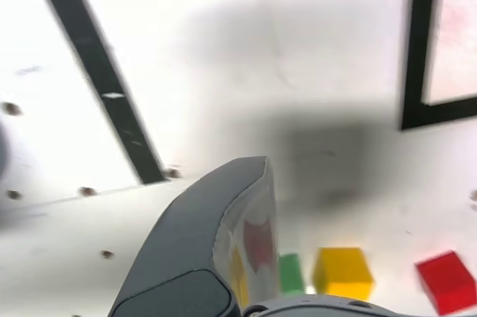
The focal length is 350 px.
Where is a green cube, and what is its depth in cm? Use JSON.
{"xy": [289, 261], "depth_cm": 30.7}
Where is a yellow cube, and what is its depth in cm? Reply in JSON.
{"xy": [342, 274], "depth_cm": 28.9}
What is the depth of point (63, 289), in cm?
31.2
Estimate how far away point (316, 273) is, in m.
0.32
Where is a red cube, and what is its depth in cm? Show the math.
Pixel: (450, 285)
Endpoints: (439, 256), (459, 310)
Size in the image = √((459 - 439)² + (310 - 256)²) = 58 px
Physical size ≈ 5.2 cm
Depth = focal length × physical size / size in the image = 350 × 5.2 / 58 = 31.4 cm
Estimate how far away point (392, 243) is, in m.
0.32
